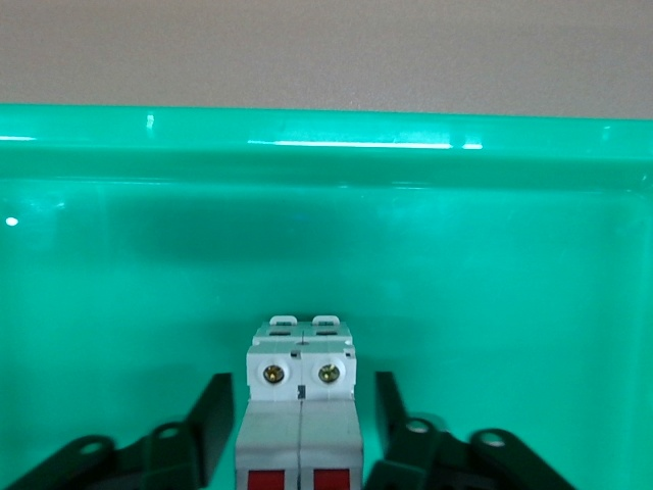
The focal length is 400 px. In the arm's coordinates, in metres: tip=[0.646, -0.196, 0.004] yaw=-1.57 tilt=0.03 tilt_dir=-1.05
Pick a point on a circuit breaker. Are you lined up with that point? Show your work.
Circuit breaker: pixel (303, 373)
Going straight down, the gripper lands at: (302, 390)
Error right in the image ~ 0.001 m
Error up in the image ~ 0.021 m
Image right, in the arm's axes = (cos(yaw), sin(yaw)) = (cos(-1.57), sin(-1.57)) = (0.001, -1.000)
Image up, in the arm's axes = (-sin(yaw), cos(yaw)) = (1.000, 0.001)
Move = error right * image right + error up * image up = 0.001 * (0.001, -1.000) + 0.021 * (1.000, 0.001) = (0.021, -0.001) m
Target = tip + move = (0.646, -0.196) + (0.021, -0.001) = (0.667, -0.197) m
Length of the move = sqrt(0.021**2 + (-0.001)**2) = 0.021 m
Lined up (within 0.02 m)? 0.021 >= 0.02, so no
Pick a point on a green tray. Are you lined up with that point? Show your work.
Green tray: pixel (327, 143)
Going straight down, the gripper lands at: (302, 390)
Error right in the image ~ 0.011 m
Error up in the image ~ 0.097 m
Image right, in the arm's axes = (cos(yaw), sin(yaw)) = (cos(-1.57), sin(-1.57)) = (0.001, -1.000)
Image up, in the arm's axes = (-sin(yaw), cos(yaw)) = (1.000, 0.001)
Move = error right * image right + error up * image up = 0.011 * (0.001, -1.000) + 0.097 * (1.000, 0.001) = (0.097, -0.011) m
Target = tip + move = (0.646, -0.196) + (0.097, -0.011) = (0.743, -0.207) m
Length of the move = sqrt(0.097**2 + (-0.011)**2) = 0.098 m
Lined up (within 0.02 m)? 0.098 >= 0.02, so no
